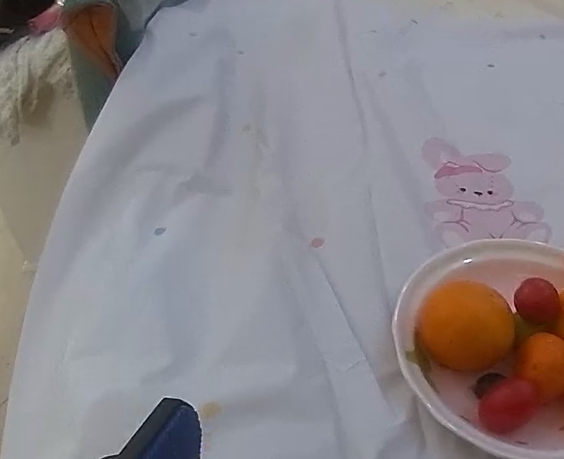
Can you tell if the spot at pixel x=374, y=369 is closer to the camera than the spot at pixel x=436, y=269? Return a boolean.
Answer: True
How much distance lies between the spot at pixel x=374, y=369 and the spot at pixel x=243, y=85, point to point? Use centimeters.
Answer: roughly 39.8 cm
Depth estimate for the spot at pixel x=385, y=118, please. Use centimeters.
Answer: The camera is 52.6 cm from the spot at pixel x=385, y=118.
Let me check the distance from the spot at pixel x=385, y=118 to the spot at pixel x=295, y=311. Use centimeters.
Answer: 28.0 cm or so.
